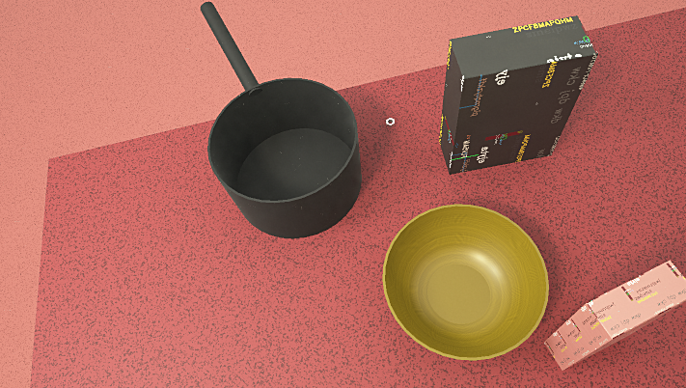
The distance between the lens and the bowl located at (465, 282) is 0.655 m.
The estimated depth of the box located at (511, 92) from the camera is 0.593 m.
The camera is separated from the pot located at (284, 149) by 0.791 m.
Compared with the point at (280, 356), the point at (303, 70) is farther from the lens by 1.244 m.
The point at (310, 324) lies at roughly 0.655 m from the camera.
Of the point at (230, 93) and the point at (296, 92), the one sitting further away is the point at (230, 93).
